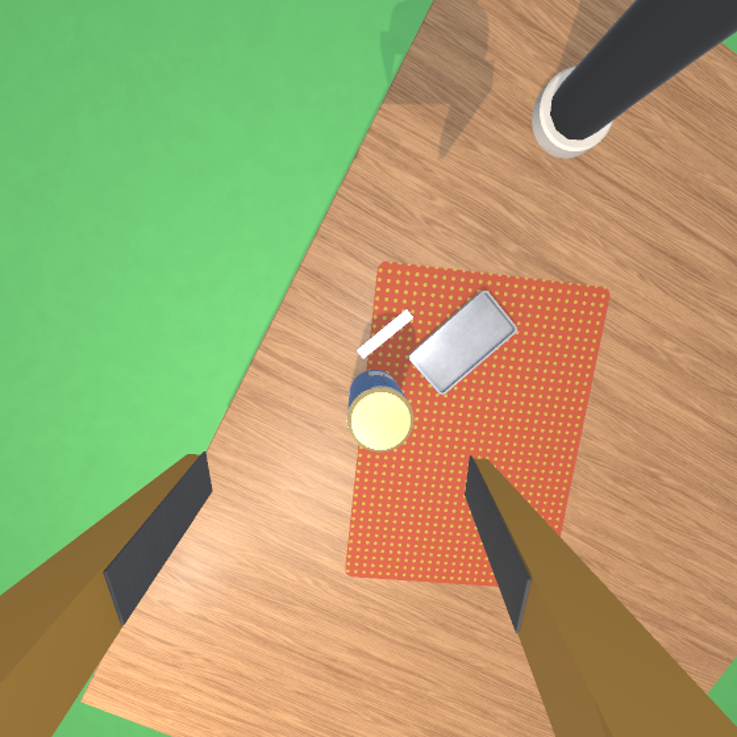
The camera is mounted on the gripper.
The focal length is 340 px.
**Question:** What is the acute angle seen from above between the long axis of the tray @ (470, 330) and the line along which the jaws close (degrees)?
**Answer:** Approx. 42 deg.

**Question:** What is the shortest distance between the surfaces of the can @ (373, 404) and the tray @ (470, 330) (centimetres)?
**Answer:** Approx. 3 centimetres.

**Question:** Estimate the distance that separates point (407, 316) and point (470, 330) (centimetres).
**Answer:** Approx. 9 centimetres.

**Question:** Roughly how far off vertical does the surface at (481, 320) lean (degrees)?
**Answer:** Approx. 90 deg.

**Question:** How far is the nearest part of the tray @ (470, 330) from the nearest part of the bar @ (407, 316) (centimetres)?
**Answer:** Approx. 3 centimetres.

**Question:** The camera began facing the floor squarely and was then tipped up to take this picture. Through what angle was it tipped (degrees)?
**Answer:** Approx. 9 deg.

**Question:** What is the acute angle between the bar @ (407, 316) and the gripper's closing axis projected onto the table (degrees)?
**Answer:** Approx. 40 deg.

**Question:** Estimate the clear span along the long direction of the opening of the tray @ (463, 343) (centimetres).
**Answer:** Approx. 13 centimetres.

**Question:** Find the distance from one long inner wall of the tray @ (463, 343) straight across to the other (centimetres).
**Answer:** Approx. 6 centimetres.

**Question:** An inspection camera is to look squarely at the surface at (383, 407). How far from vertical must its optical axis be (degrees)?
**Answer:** Approx. 0 deg.

